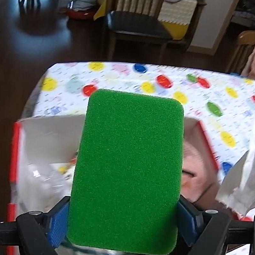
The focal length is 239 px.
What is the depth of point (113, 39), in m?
1.407
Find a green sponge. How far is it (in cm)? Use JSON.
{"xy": [128, 171], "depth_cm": 12.9}
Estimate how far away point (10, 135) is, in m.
1.218
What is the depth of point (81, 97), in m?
0.495
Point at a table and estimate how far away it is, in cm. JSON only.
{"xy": [236, 90], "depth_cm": 63.8}
